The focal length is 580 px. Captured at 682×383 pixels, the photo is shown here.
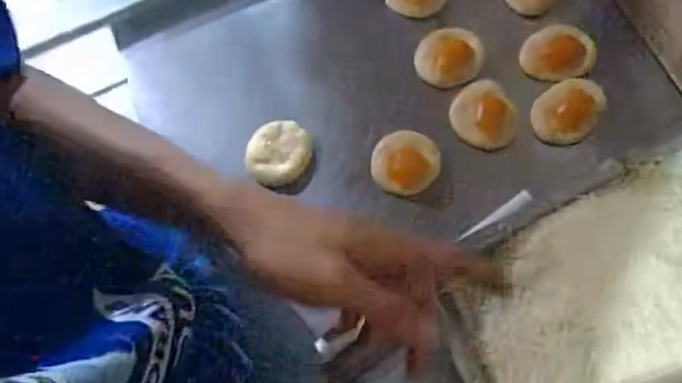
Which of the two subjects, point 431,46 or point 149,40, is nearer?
point 431,46

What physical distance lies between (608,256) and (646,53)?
0.807ft

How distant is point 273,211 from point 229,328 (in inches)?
8.96

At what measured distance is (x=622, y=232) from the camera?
1.702 feet

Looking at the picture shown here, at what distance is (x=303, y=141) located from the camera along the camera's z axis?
0.655m

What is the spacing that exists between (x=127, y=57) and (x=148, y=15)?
59mm

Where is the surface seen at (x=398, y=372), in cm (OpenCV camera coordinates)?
(5.8, 17.0, 56.6)

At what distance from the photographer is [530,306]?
0.540m

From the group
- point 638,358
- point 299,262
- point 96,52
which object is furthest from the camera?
point 96,52

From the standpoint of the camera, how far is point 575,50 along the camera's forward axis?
23.95 inches

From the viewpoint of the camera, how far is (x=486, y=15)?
0.658 meters

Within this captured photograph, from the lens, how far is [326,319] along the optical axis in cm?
57.2

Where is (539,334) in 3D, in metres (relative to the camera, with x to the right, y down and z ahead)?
(0.187, 0.133, 0.535)

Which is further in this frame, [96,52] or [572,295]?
[96,52]

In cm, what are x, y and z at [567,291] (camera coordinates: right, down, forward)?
(21.0, 9.3, 52.4)

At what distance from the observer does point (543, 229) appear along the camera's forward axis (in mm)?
541

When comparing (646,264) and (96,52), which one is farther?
(96,52)

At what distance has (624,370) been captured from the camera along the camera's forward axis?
485 millimetres

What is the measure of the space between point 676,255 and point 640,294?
48 mm

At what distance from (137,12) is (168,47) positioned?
2.33 inches

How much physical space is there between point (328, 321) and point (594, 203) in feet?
0.915

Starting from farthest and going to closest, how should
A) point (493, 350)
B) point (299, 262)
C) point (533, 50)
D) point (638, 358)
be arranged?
1. point (533, 50)
2. point (493, 350)
3. point (638, 358)
4. point (299, 262)

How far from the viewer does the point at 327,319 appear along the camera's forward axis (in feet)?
1.875
